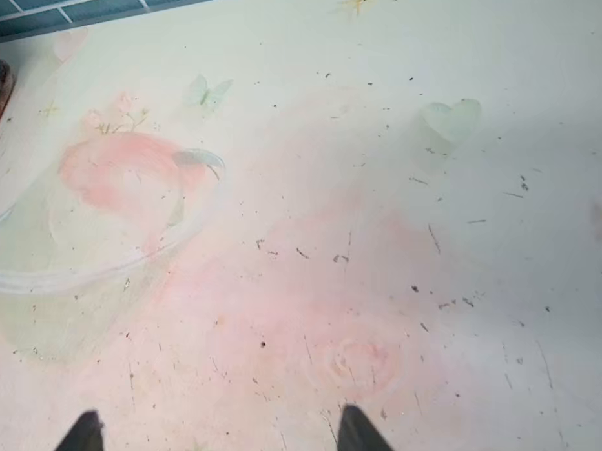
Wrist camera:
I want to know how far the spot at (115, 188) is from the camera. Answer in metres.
About 0.359 metres.
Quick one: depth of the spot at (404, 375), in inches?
About 10.3 inches.
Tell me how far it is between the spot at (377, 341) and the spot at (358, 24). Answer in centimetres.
About 23.4 centimetres.
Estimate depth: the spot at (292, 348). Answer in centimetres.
About 27.8 centimetres.
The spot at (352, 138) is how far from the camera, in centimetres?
About 32.3 centimetres.
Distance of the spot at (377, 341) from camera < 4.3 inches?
No.
